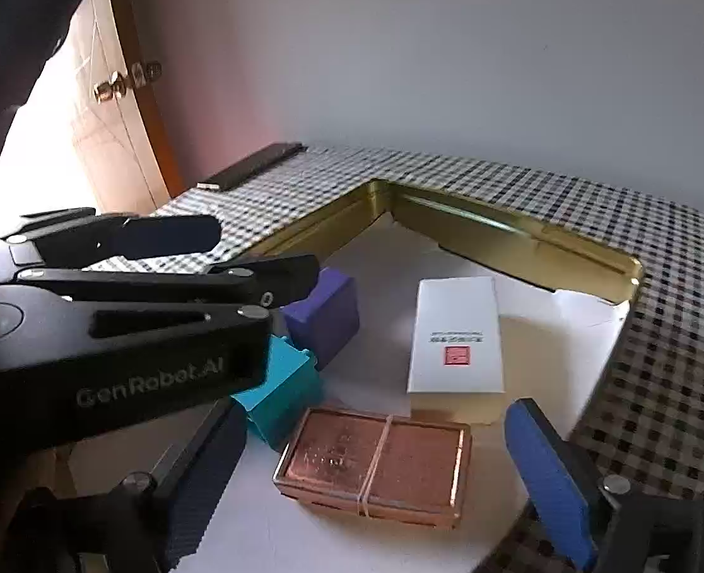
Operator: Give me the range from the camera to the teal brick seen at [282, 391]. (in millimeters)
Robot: Roughly 160 mm from the viewpoint.
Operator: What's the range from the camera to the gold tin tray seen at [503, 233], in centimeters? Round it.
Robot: The camera is 22 cm from the gold tin tray seen at [503, 233].
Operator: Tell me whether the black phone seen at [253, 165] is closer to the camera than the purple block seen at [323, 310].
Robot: no
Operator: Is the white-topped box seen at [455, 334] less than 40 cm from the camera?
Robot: yes
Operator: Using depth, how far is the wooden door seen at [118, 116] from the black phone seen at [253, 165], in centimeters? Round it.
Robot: Approximately 53 cm.
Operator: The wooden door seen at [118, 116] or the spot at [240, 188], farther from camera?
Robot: I'd go with the wooden door seen at [118, 116].
